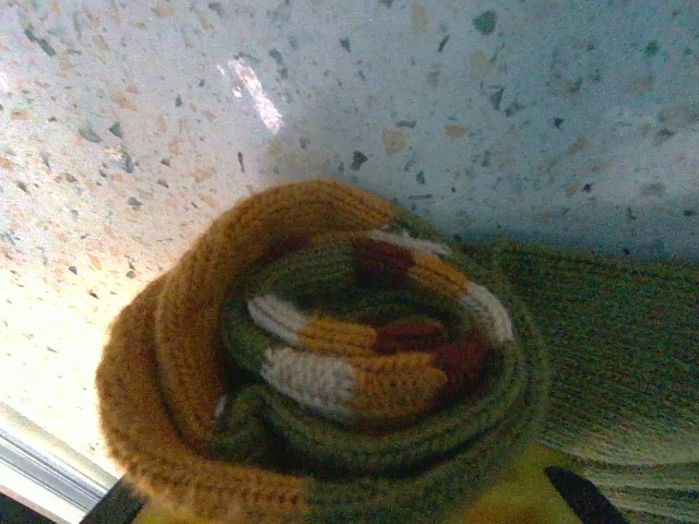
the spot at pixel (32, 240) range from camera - 0.10 m
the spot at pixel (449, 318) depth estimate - 0.07 m
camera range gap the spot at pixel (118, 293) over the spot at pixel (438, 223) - 0.03 m
